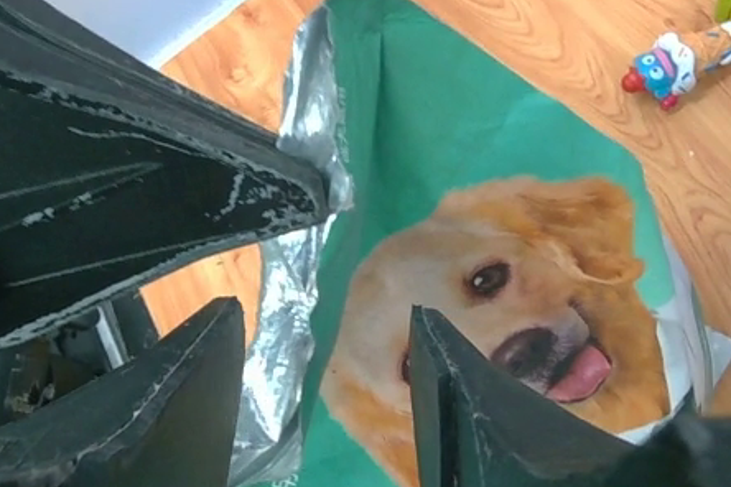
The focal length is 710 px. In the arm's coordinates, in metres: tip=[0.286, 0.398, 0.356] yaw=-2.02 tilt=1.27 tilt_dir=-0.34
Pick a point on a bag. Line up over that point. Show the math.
Bag: at (496, 227)
Going straight down, the gripper lands at: (521, 446)
Offset right in the picture ~ 0.030 m (measured in the arm's xy plane; from this camera angle, the point appears left of the landing spot)
Offset up in the picture ~ 0.036 m
Picture right, in the arm's axes = (cos(yaw), sin(yaw)) = (cos(-2.02), sin(-2.02)) = (-0.434, -0.901)
Picture up, in the arm's axes = (-sin(yaw), cos(yaw)) = (0.901, -0.434)
Move = offset right * picture right + offset up * picture up = 0.030 * (-0.434, -0.901) + 0.036 * (0.901, -0.434) = (0.019, -0.043) m
Target = tip + move = (0.286, 0.398) + (0.019, -0.043) = (0.305, 0.355) m
Length of the move = sqrt(0.019**2 + (-0.043)**2) = 0.047 m
Lined up before the move (within 0.02 m)? 0.047 >= 0.02, so no
